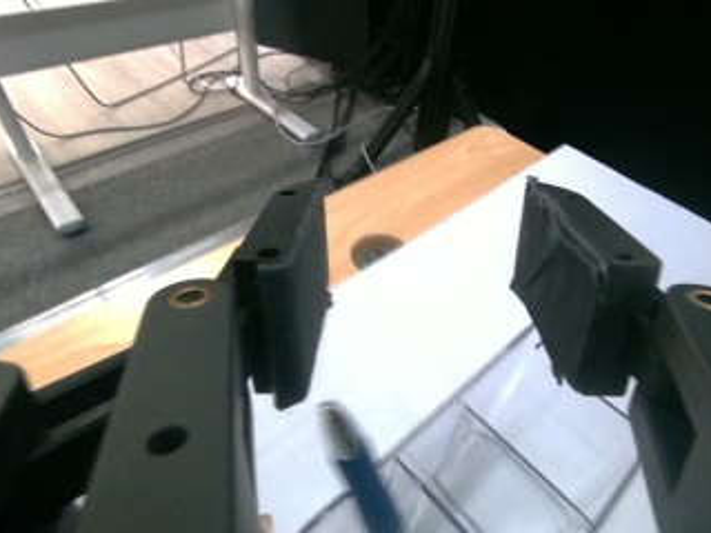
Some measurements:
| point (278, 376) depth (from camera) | 9cm |
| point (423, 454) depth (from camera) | 26cm |
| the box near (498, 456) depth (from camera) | 26cm |
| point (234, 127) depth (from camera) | 168cm |
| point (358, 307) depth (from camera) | 33cm |
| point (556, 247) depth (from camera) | 10cm |
